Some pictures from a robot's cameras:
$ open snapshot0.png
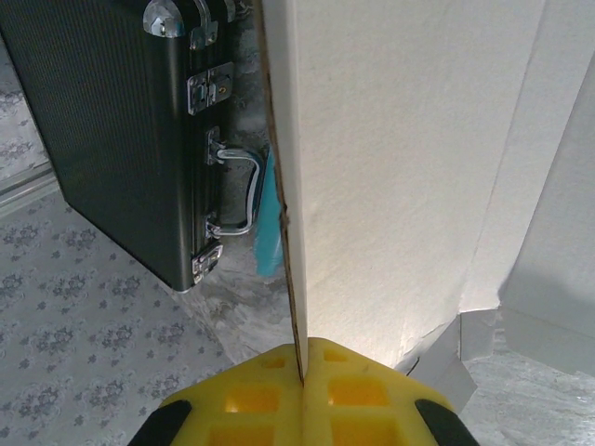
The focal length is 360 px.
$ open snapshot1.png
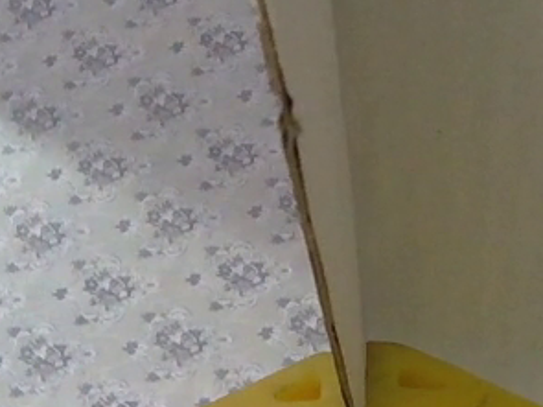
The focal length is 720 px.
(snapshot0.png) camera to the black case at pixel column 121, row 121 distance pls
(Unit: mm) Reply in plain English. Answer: The black case at pixel column 121, row 121 has a depth from the camera of 262 mm.
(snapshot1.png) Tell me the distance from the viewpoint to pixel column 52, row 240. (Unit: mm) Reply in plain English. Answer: Along the camera's viewing axis, pixel column 52, row 240 is 738 mm out.
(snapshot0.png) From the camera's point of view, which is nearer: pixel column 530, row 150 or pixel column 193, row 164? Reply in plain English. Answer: Comparing pixel column 530, row 150 and pixel column 193, row 164, the smaller distance from the camera belongs to pixel column 530, row 150.
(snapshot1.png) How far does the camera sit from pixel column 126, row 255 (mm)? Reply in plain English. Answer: In camera coordinates, pixel column 126, row 255 has a depth of 730 mm.
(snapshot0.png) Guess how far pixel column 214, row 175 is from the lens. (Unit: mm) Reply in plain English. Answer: The camera is separated from pixel column 214, row 175 by 309 mm.
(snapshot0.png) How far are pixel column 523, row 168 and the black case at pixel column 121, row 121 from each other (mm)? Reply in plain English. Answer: Between pixel column 523, row 168 and the black case at pixel column 121, row 121, the distance is 257 mm.
